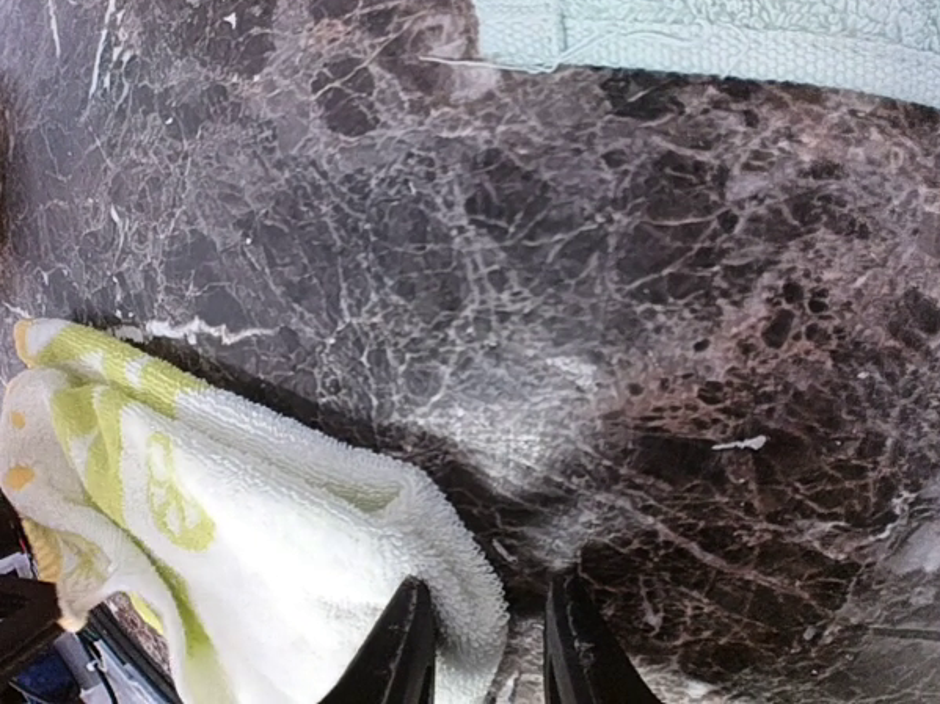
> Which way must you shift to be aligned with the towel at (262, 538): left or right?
left
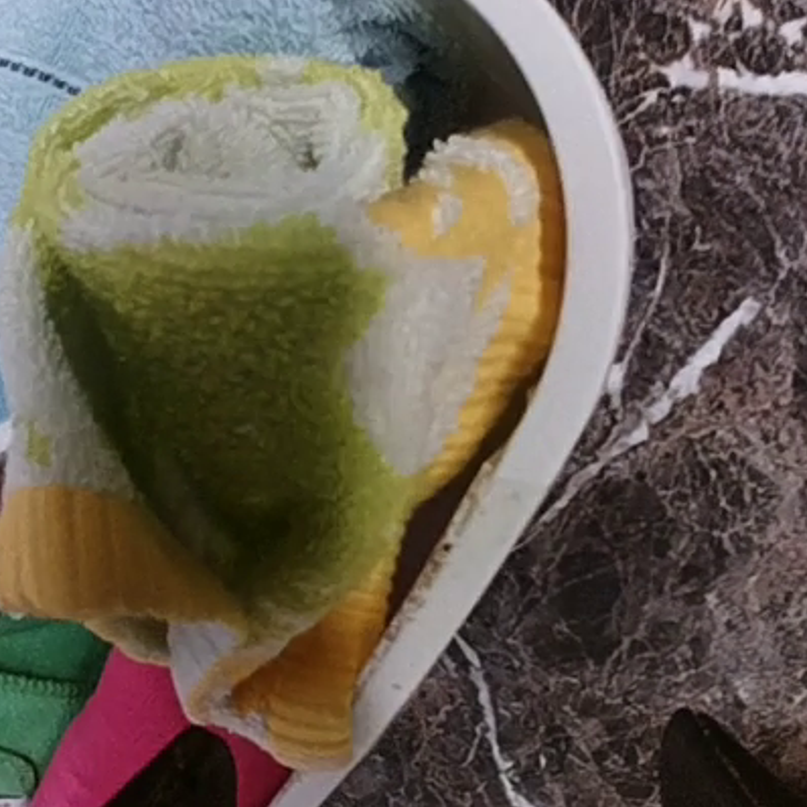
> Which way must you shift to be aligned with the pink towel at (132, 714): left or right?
left
